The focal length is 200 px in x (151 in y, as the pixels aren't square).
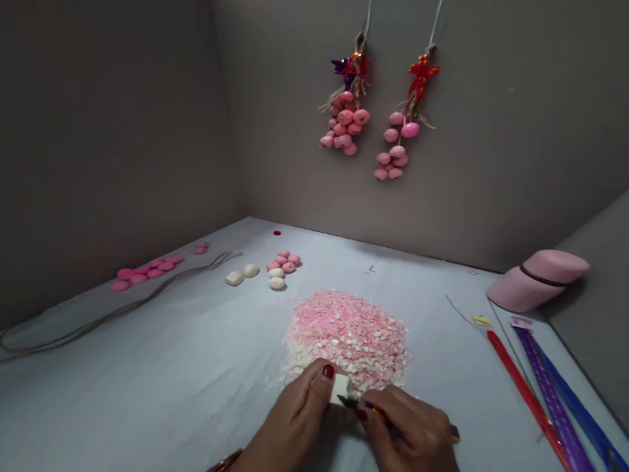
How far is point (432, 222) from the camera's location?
18.69 inches

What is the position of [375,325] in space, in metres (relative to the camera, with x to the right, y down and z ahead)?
(0.097, 0.188, 0.315)

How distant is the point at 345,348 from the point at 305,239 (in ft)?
1.212

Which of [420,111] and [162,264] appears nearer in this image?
[420,111]

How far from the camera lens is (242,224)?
2.137 feet

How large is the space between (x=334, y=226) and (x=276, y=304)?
33.5 centimetres

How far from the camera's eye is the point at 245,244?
0.537 meters

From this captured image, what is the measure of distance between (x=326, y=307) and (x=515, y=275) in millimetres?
372

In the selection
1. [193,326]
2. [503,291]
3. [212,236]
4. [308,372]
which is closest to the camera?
[308,372]

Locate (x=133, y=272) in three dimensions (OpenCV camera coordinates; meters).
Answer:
(-0.350, 0.095, 0.416)

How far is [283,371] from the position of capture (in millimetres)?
271

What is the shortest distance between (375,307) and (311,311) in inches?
4.74

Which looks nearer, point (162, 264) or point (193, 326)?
point (193, 326)

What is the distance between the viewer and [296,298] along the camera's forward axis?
38.2 centimetres

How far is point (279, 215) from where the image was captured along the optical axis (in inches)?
26.96

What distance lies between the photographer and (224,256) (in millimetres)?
488

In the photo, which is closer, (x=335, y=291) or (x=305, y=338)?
(x=305, y=338)

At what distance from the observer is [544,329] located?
348mm

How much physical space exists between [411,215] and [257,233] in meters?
0.418

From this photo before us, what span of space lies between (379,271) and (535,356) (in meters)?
0.294

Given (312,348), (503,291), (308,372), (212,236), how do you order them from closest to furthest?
(308,372) → (312,348) → (503,291) → (212,236)

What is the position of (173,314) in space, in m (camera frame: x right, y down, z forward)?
(-0.228, 0.169, 0.343)

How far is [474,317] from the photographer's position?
0.367 meters
